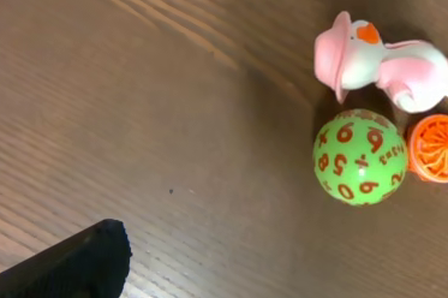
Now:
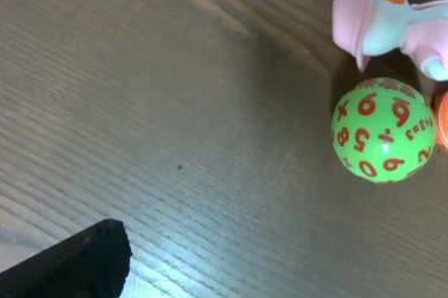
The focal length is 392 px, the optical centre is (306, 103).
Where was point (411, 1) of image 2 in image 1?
[384, 41]
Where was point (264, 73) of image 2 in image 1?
[252, 104]
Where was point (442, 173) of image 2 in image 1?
[414, 198]
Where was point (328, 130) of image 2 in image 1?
[310, 157]
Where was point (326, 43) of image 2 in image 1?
[308, 78]
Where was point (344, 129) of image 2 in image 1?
[324, 155]
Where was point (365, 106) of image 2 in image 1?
[343, 134]
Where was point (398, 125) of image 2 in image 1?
[372, 151]
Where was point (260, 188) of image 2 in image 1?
[246, 211]
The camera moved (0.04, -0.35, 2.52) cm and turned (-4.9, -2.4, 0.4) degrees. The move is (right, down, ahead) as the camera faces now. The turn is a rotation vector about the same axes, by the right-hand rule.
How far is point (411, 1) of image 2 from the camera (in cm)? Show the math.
Same point in image 1: (384, 41)
Lens distortion: small
Without the rotation = (384, 41) rotated by (4.9, 2.4, -0.4) degrees = (402, 5)
Disparity in x = 402 − 411 = -9 px, too small to triangulate
Estimated depth ≈ 30.2 cm
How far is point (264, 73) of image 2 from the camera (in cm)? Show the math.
Same point in image 1: (252, 104)
Lens distortion: small
Without the rotation = (252, 104) rotated by (4.9, 2.4, -0.4) degrees = (268, 71)
Disparity in x = 268 − 264 = 4 px, too small to triangulate
Estimated depth ≈ 28.0 cm
